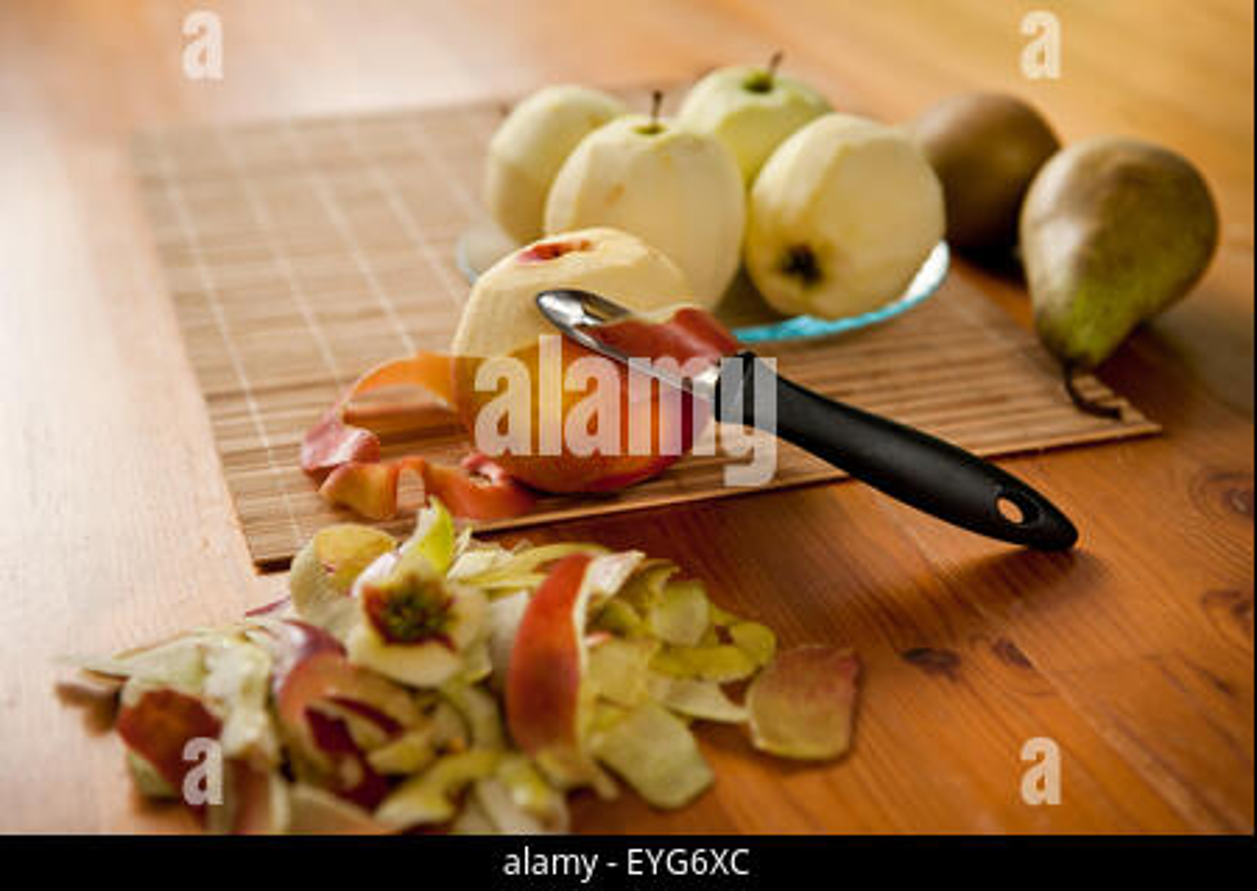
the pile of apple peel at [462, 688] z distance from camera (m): 0.590
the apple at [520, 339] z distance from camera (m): 0.685
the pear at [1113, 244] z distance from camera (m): 0.781
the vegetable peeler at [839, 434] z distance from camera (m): 0.657
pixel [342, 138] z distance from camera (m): 1.004
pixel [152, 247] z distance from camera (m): 0.876
